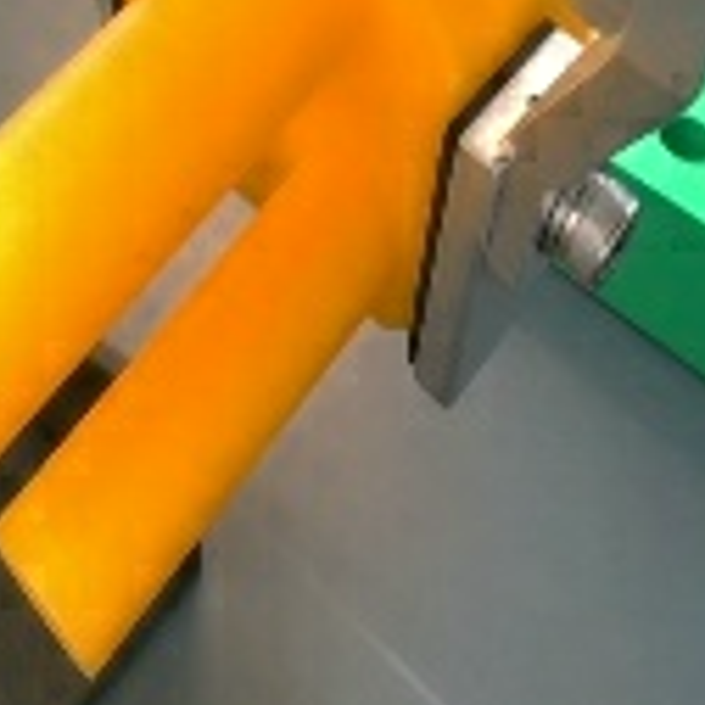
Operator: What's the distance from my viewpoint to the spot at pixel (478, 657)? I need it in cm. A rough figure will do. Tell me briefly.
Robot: From the lens, the spot at pixel (478, 657) is about 29 centimetres away.
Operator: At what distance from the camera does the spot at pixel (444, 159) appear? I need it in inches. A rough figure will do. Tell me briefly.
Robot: Seen from the camera, the spot at pixel (444, 159) lies at a depth of 5 inches.
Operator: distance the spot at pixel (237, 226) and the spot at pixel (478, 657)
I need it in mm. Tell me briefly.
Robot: Between the spot at pixel (237, 226) and the spot at pixel (478, 657), the distance is 168 millimetres.
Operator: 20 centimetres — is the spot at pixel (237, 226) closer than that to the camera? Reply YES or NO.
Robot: NO
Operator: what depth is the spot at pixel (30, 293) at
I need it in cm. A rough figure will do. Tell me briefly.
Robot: In camera coordinates, the spot at pixel (30, 293) has a depth of 10 centimetres.
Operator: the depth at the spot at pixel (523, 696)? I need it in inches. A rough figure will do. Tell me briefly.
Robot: From where the picture was taken, the spot at pixel (523, 696) is about 11 inches away.
